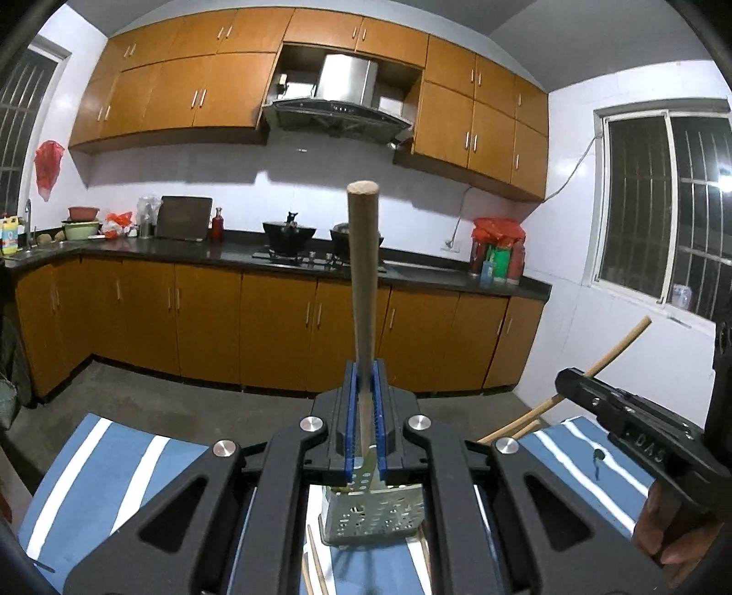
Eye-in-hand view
For this image, determine the depth of the point at (x=524, y=329). Roughly is fine.
about 1.7 m
Work out how far the point at (x=524, y=175) is from the point at (x=338, y=472). Roughly is fine.
about 2.2 m
I want the one farther from the camera, the point at (x=338, y=472) or the point at (x=524, y=175).
the point at (x=524, y=175)
How far does the point at (x=446, y=202) lie from the point of view of this shot? Roughly is fine.
about 2.0 m
